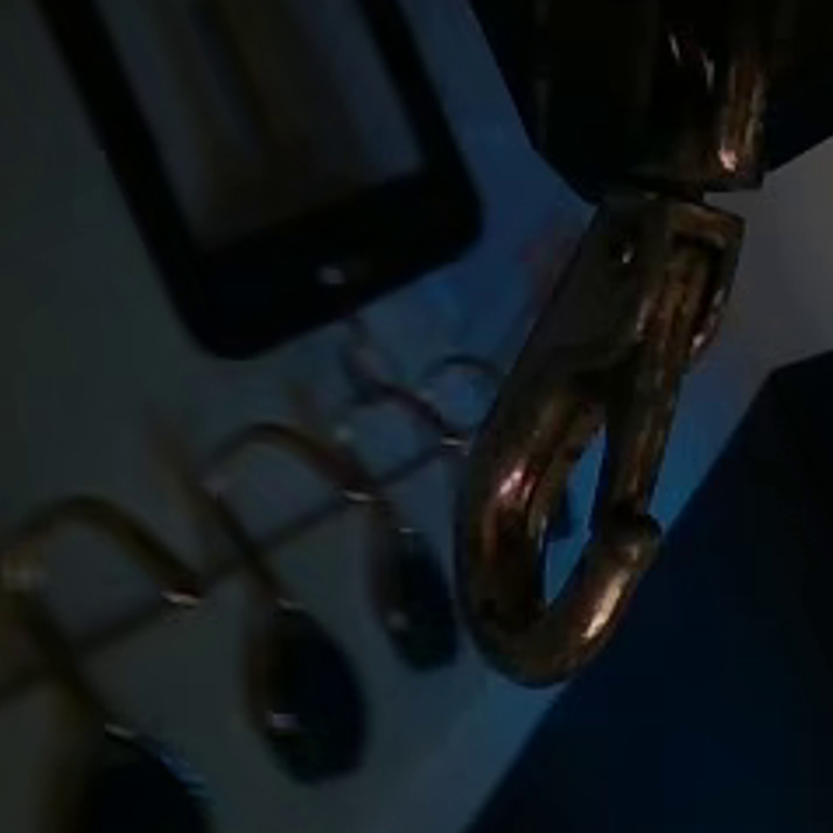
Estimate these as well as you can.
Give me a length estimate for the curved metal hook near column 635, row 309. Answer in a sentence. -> The actual length of the curved metal hook near column 635, row 309 is close to 3.4 centimeters.
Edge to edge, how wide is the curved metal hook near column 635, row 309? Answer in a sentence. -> The width across the curved metal hook near column 635, row 309 works out to 1.3 centimeters.
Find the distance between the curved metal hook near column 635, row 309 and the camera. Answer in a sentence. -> Relative to the camera, the curved metal hook near column 635, row 309 sits at a depth of 9.6 centimeters.
